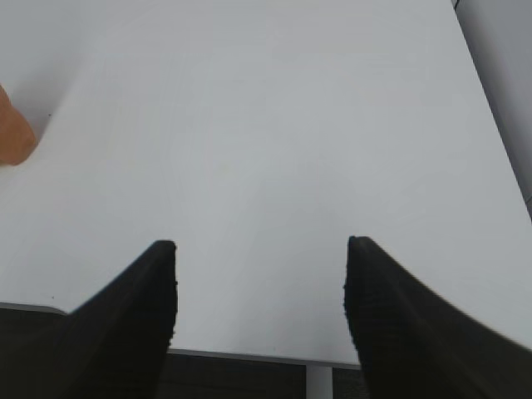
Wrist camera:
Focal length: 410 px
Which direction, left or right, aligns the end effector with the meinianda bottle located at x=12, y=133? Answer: Left.
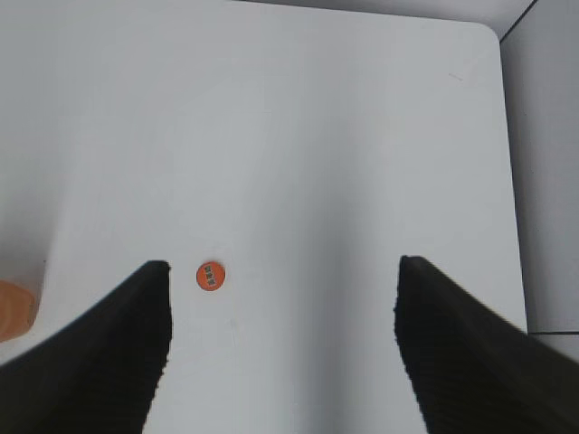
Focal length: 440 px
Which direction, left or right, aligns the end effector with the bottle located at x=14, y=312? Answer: Left.
